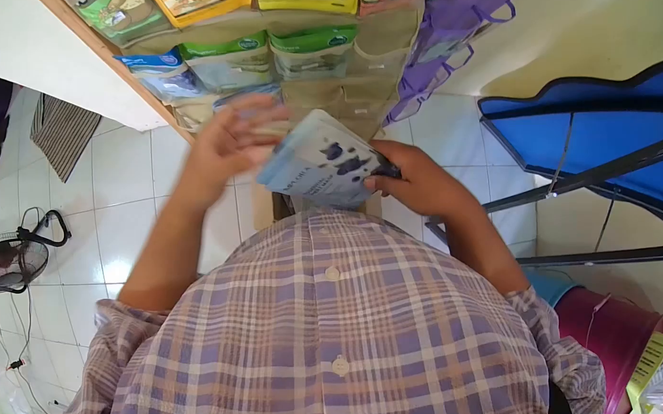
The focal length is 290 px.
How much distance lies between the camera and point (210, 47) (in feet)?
0.95

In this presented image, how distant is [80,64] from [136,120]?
12.07 inches

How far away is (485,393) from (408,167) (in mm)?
248

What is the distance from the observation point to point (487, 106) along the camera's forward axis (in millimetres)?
902

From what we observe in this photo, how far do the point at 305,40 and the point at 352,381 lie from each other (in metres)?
0.32

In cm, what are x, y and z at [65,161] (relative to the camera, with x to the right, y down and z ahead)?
(-110.4, -23.4, 84.9)

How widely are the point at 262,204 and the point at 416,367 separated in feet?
2.04

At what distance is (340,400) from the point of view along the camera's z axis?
147 mm

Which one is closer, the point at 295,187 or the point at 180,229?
the point at 180,229

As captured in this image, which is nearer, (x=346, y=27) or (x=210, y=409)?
(x=210, y=409)

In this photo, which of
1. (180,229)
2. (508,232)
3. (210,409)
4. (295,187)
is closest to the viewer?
(210,409)

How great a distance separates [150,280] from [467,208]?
1.220 ft

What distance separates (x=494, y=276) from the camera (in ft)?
1.02

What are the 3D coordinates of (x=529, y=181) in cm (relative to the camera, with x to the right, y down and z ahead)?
(83.2, -12.5, 102.1)

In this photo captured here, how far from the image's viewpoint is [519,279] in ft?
1.03

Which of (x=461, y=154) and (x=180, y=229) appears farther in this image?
(x=461, y=154)

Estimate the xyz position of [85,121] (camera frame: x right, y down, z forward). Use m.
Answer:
(-0.982, -0.393, 0.854)

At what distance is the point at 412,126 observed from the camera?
0.98 metres

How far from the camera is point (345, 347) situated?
0.18m

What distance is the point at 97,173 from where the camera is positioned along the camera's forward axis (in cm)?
86.0

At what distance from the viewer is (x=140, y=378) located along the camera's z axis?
0.13 m

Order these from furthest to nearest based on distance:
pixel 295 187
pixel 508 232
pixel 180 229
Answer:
pixel 508 232
pixel 295 187
pixel 180 229

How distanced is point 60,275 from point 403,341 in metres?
1.41
